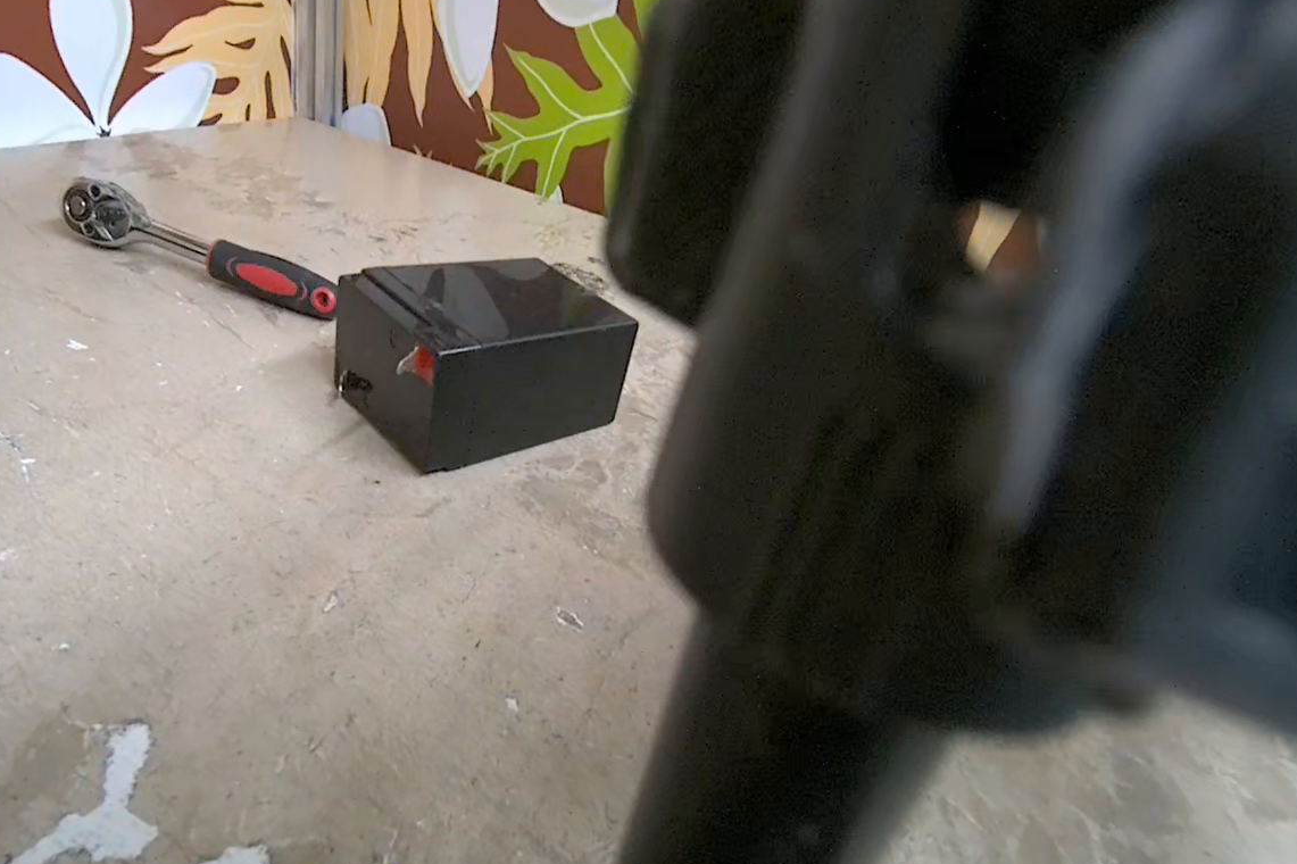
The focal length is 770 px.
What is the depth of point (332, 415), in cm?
29.8
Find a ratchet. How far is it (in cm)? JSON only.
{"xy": [184, 249], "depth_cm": 36.8}
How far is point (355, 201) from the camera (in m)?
0.52
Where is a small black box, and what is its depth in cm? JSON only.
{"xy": [492, 365], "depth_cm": 26.8}
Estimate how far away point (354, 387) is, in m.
0.30
